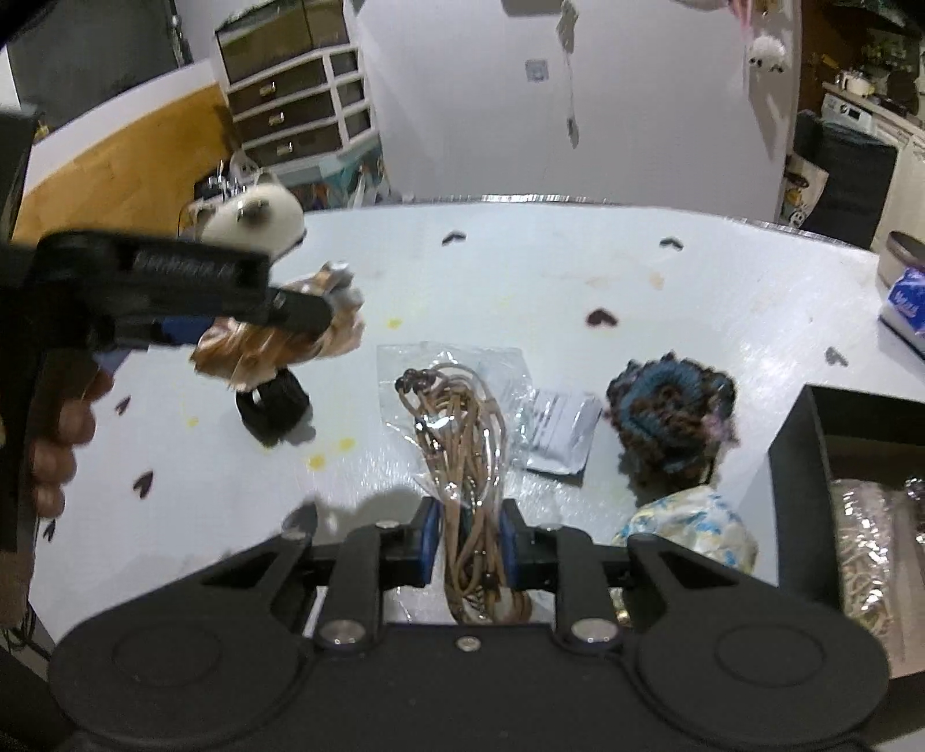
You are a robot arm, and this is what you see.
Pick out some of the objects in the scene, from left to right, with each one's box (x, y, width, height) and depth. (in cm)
crumpled patterned plastic wrapper: [191, 262, 173, 130], 18.2 cm
crumpled patterned plastic wrapper: [612, 485, 146, 139], 18.8 cm

